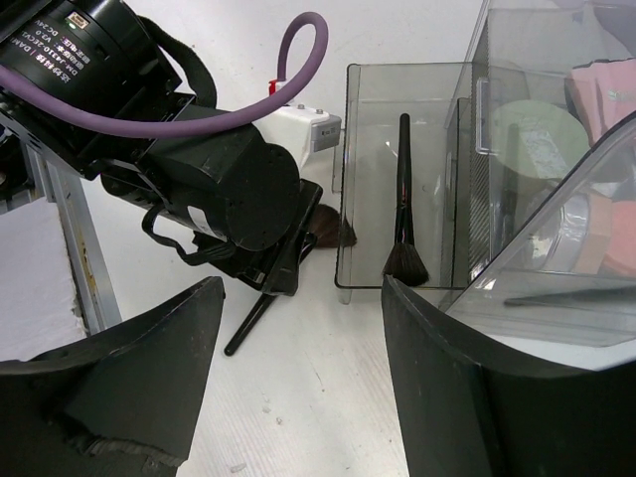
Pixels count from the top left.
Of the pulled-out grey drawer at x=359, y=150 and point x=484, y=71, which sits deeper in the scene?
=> pulled-out grey drawer at x=359, y=150
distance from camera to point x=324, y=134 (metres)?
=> 0.320
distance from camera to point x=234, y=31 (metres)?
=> 0.580
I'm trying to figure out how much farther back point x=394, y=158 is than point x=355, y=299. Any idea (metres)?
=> 0.067
